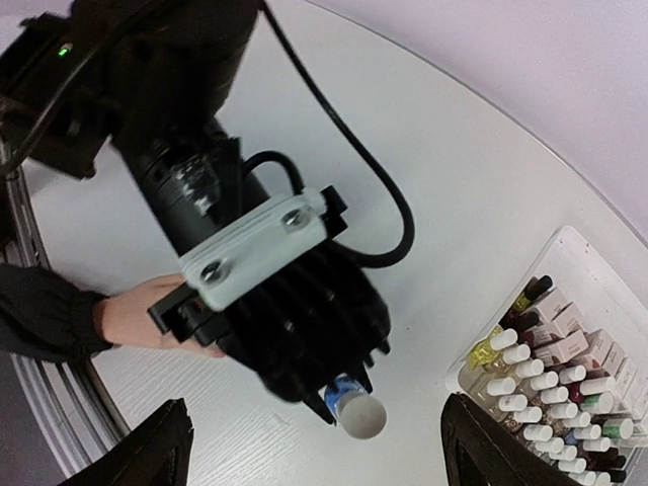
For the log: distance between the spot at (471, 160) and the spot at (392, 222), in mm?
168 mm.
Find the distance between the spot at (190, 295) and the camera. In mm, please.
137 mm.
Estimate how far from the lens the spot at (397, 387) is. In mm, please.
334 mm.
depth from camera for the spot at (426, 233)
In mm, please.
411 mm.
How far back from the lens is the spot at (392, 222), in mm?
417 mm.
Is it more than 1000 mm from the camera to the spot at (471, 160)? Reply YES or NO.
NO.
